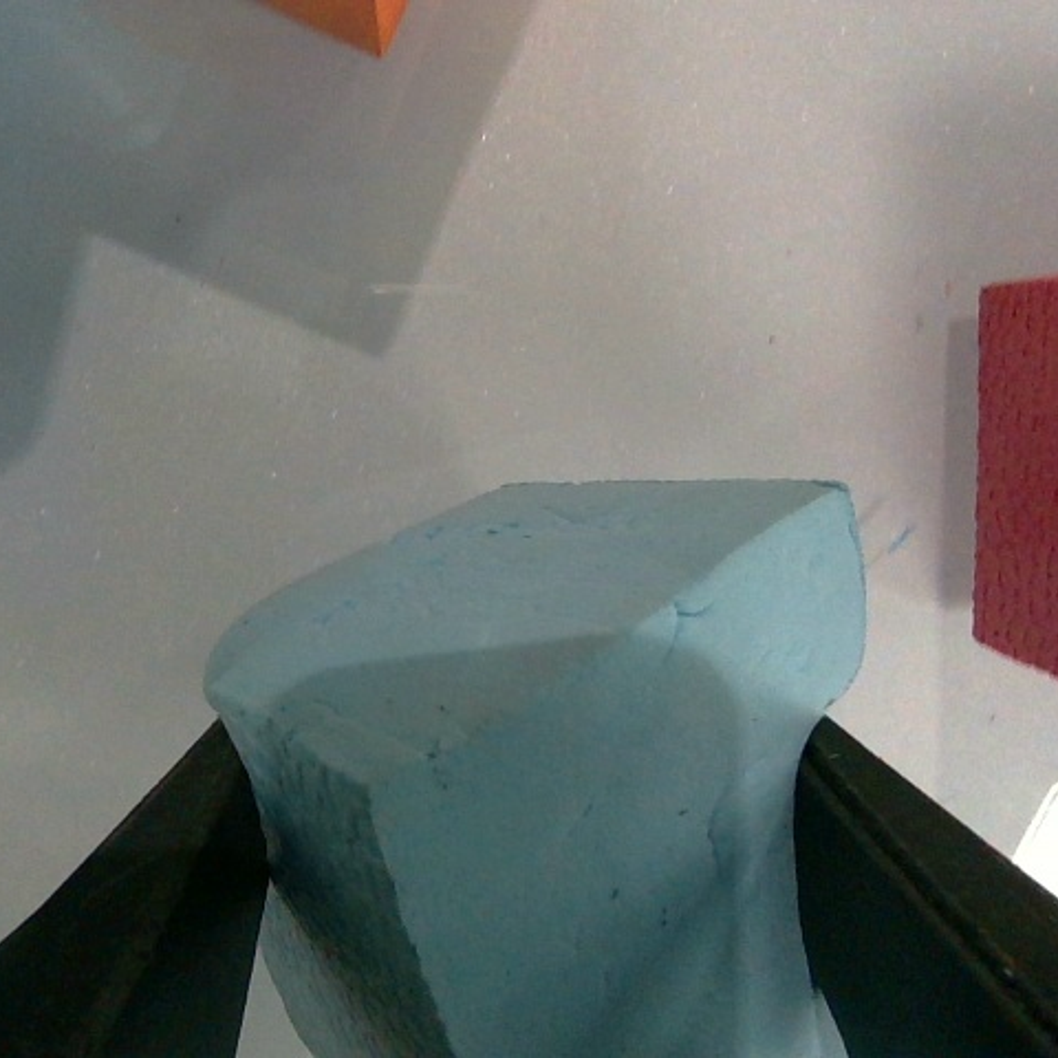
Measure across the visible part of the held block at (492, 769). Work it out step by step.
True size ≈ 5.2 cm
Opposite edges: (245, 769), (796, 769)
Apparent size = 796 − 245 = 551 px
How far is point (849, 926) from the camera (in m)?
0.08
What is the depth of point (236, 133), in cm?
13.2
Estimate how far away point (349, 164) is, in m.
0.13
